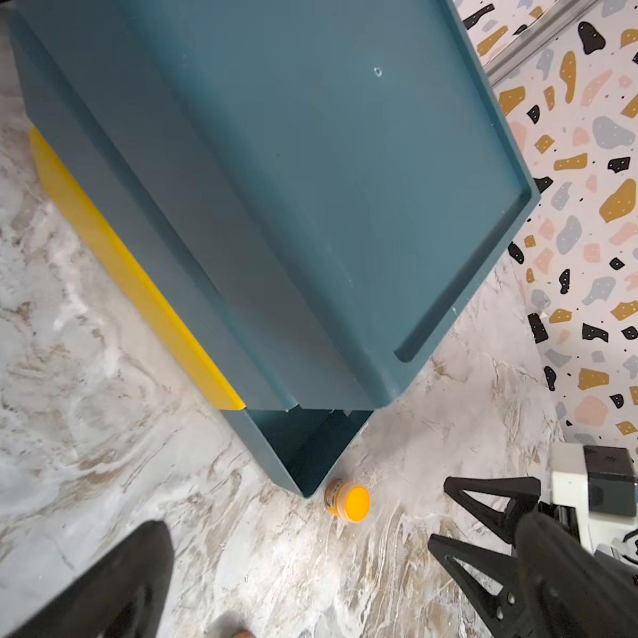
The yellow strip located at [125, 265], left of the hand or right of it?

left

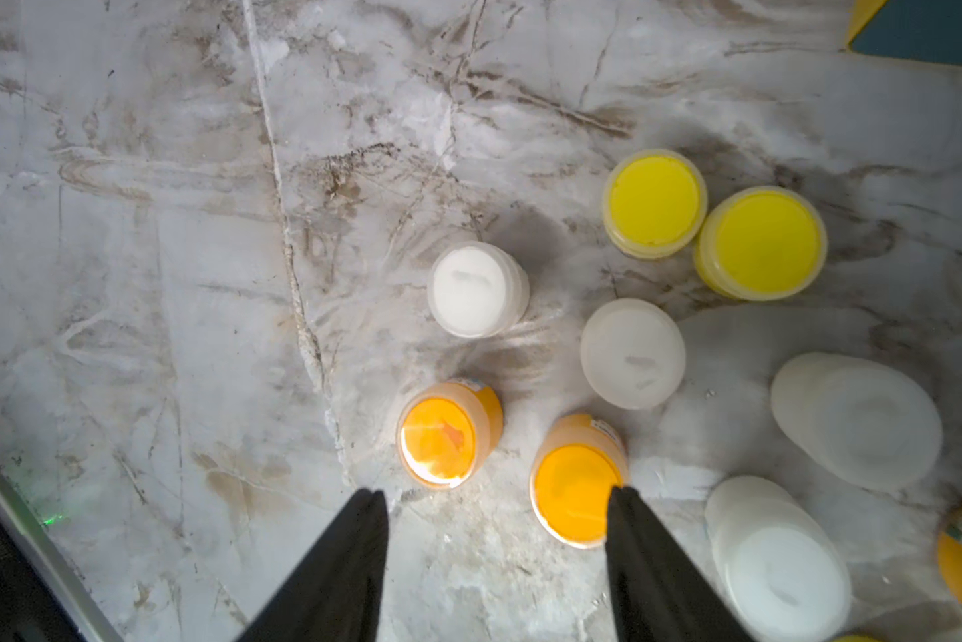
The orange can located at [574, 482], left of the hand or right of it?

right

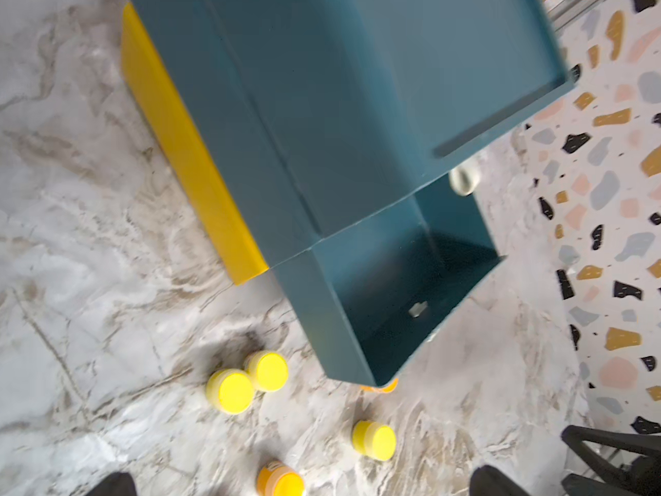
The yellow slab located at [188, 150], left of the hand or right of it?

left

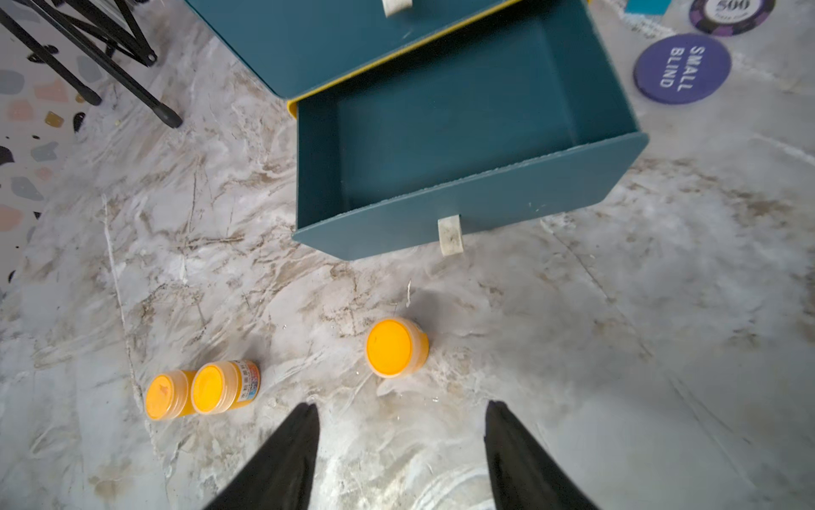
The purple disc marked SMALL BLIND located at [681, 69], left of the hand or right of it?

right

